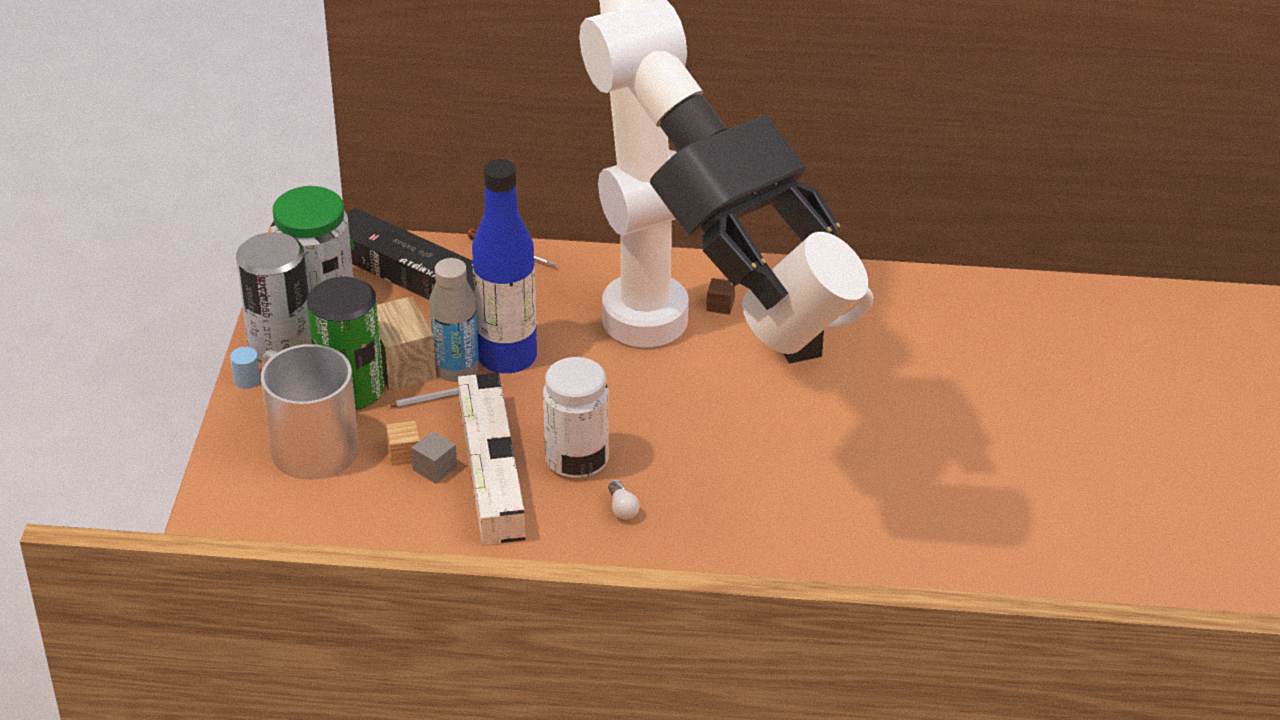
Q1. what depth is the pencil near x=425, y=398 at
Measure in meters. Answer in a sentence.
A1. The pencil near x=425, y=398 lies at roughly 2.38 m from the camera.

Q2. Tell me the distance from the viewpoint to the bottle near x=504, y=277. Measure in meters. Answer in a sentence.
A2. In camera coordinates, the bottle near x=504, y=277 has a depth of 2.33 m.

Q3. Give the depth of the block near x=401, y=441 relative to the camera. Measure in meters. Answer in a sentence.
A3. The distance from the camera to the block near x=401, y=441 is 2.30 m.

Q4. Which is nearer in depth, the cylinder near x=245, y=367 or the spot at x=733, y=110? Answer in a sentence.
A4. Looking at the cylinder near x=245, y=367 and the spot at x=733, y=110, the camera sits closer to the cylinder near x=245, y=367.

